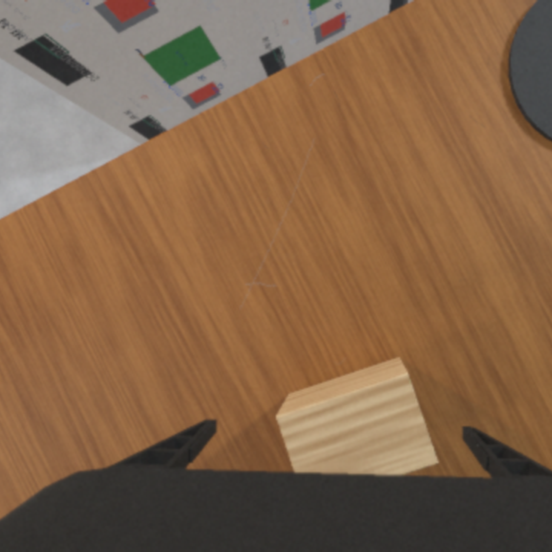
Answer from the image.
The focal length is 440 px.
The along-axis distance from the fingertips to the block works out to 3.1 centimeters.
I need to move sideways to line up with the block, and the move is 0.8 centimeters to the right.
In this image, point (37, 410) sits on the gripper's left.
For pointing at point (308, 249), the required shift in the wrist image is up.
The side-to-side move that centers the gripper on point (308, 249) is 1.7 centimeters to the left.
Along the tool axis, point (37, 410) sits beyond the tool tip by 7.4 centimeters.
